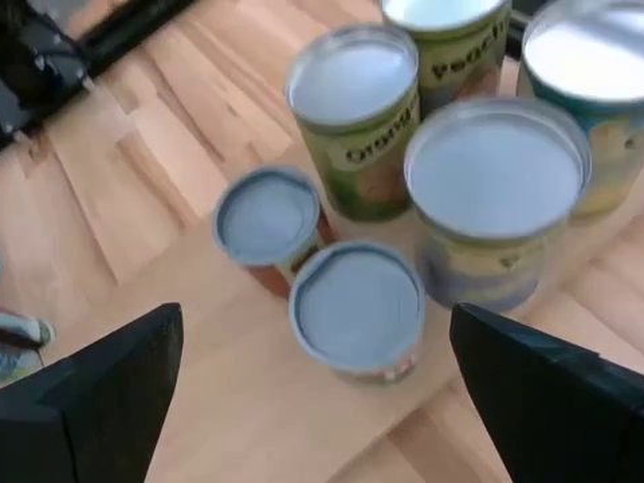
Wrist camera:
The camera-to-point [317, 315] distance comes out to 0.216 meters.
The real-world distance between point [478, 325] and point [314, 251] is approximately 0.149 meters.
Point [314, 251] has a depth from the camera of 0.242 meters.
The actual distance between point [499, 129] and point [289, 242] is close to 0.114 meters.
